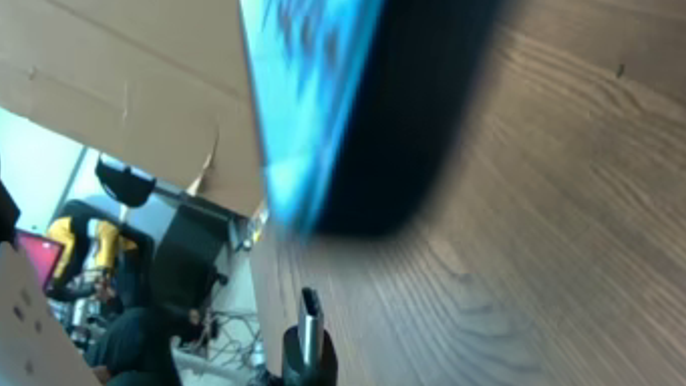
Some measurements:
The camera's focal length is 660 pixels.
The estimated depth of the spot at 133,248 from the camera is 340.6 cm.
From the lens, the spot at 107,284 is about 295.8 cm away.
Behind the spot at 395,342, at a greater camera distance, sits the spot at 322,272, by 17.1 cm.
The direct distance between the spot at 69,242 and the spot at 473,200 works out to 310.7 cm.
